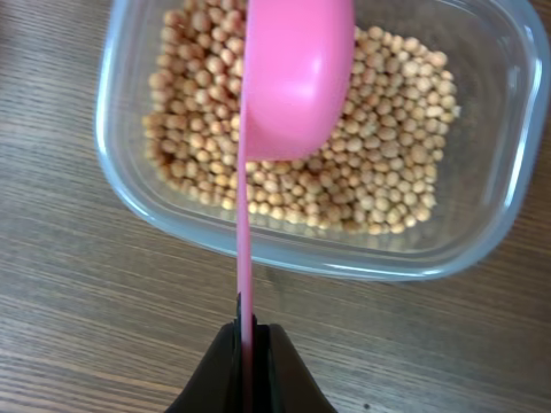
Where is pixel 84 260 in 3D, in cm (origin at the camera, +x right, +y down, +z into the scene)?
(-10.7, 3.1, 20.2)

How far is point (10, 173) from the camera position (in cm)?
19.5

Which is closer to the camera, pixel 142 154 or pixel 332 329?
pixel 142 154

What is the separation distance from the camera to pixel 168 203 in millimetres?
140

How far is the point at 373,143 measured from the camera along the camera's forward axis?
0.180 meters

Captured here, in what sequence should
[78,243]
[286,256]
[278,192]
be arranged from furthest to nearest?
[78,243], [278,192], [286,256]

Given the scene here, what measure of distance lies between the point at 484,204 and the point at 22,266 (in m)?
0.232

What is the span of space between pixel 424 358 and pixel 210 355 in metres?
0.189

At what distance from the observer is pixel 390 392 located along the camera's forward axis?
0.731 feet

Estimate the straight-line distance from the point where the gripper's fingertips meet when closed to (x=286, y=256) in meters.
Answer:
0.050

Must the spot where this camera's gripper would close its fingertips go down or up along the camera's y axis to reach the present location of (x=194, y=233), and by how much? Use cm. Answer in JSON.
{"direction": "up", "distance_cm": 2.5}

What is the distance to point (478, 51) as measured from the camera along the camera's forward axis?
0.155 m

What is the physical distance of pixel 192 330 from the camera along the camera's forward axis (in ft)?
0.690

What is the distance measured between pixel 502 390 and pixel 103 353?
236mm

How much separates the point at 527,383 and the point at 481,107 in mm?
174

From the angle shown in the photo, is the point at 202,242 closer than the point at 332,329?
Yes

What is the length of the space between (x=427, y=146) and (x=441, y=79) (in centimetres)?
3.1

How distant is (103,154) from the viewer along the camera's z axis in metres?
0.127

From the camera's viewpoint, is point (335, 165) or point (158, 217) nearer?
point (158, 217)

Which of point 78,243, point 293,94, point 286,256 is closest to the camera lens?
point 293,94

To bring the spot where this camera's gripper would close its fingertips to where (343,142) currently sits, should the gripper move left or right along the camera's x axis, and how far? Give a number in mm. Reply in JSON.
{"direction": "right", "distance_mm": 38}

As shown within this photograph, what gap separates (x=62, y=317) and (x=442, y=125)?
225mm

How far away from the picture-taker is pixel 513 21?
0.136 meters

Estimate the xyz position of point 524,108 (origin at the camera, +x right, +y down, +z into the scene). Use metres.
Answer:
(0.091, -0.036, 0.141)

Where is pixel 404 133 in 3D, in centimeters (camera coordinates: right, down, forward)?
(6.1, -3.4, 17.9)

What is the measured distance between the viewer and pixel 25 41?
0.190 m

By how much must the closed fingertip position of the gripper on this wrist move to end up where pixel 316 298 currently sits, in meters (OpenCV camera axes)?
(0.029, 0.018, 0.120)
